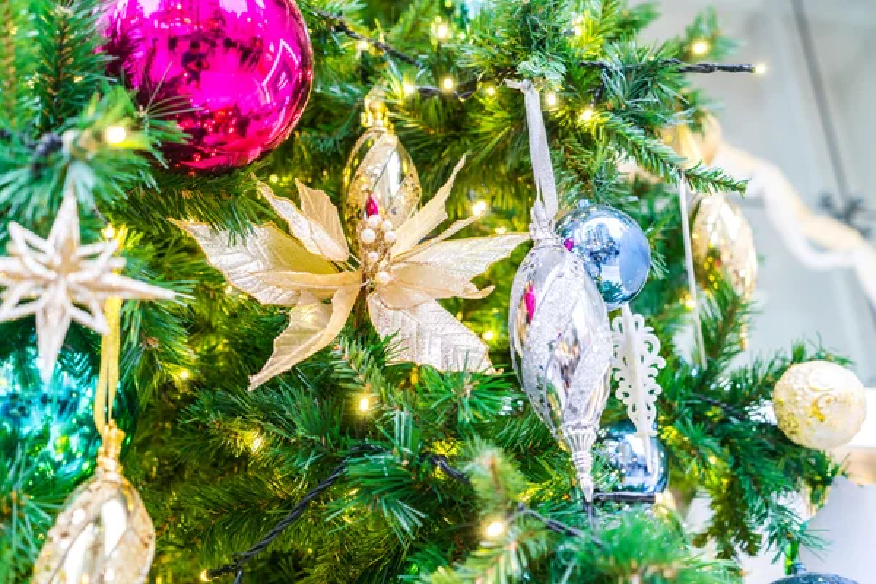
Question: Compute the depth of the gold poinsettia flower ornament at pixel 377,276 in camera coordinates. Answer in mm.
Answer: About 794 millimetres from the camera.

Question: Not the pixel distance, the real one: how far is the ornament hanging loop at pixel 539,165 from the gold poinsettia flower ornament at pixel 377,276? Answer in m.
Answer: Approximately 0.134 metres.

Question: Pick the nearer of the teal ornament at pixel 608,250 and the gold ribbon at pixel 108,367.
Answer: The gold ribbon is closer to the camera.

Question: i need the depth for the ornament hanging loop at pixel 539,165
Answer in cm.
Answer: It's about 75.7 centimetres away.

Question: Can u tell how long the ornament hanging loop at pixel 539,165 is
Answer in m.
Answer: It's about 0.105 metres long.

